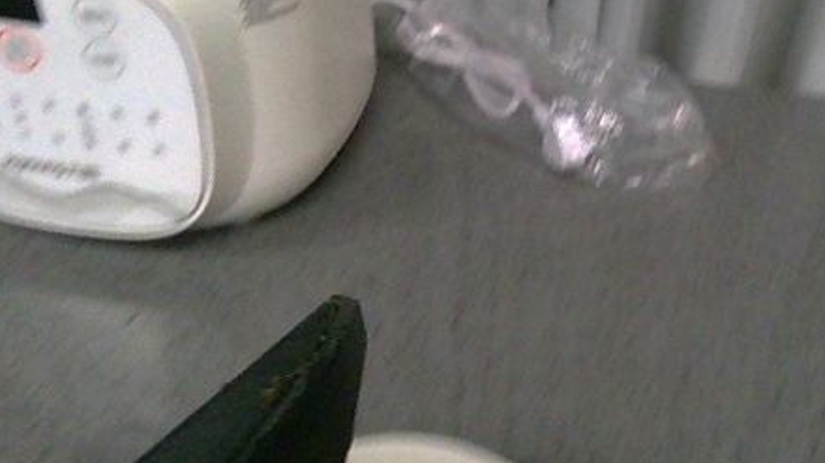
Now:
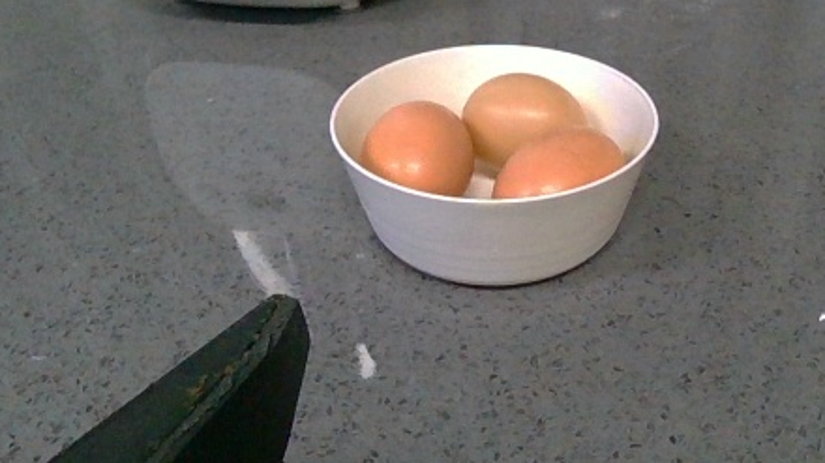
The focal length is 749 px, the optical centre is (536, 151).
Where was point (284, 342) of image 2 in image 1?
on the gripper
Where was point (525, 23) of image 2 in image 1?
[459, 255]
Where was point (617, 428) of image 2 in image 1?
out of view
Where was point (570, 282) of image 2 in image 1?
out of view
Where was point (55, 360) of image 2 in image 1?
out of view
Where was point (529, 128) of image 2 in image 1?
out of view
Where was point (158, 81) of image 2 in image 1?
out of view
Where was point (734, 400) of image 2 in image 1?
out of view
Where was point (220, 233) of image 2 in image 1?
out of view
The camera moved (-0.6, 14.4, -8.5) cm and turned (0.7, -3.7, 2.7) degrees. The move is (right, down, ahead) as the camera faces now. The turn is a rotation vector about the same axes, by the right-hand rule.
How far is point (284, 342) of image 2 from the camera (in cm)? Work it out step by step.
In image 1: it moves with the camera, so can't triangulate
Depth ≈ 9.4 cm
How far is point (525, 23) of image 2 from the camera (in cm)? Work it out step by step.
In image 1: (459, 255)
Lens distortion: small
Without the rotation = (459, 255) rotated by (-0.7, 3.7, -2.7) degrees = (513, 266)
Parallax in y = 266 - 23 = 243 px
Pixels from centre = 266 - 151 = 115 px
Depth = (focal length × move down - pixels from centre × move ahead) / parallax = (749 × 14.4 - 115 × (-8.5)) / 243 = (10785.6 - (-977.5)) / 243 = 11763.1 / 243 = 48.4 cm
